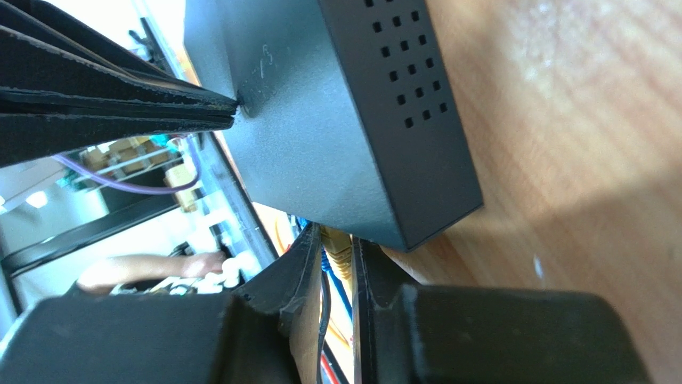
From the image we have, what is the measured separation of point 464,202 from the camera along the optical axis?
0.08m

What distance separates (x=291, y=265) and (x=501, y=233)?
0.06 m

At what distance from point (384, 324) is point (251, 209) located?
370mm

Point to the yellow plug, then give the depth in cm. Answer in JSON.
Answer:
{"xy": [337, 249], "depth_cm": 13.4}

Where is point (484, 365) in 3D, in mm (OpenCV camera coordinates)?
(13, 15, 29)

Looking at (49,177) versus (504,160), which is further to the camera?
(49,177)

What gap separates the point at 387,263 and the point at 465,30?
61 mm

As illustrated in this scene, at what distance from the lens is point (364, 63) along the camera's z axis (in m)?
0.07

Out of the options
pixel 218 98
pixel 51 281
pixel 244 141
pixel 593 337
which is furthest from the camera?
pixel 51 281

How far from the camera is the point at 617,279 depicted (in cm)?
6.3

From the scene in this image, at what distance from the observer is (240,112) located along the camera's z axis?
0.15 meters

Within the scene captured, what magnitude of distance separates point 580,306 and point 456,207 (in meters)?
0.05

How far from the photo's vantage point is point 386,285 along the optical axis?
8.1cm

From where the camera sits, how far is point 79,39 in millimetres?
128

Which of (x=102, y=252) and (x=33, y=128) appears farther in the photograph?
(x=102, y=252)

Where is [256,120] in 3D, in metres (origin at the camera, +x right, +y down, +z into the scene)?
(-0.030, -0.026, 0.130)

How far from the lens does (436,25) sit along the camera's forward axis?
7.4 centimetres

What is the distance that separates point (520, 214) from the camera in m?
0.07
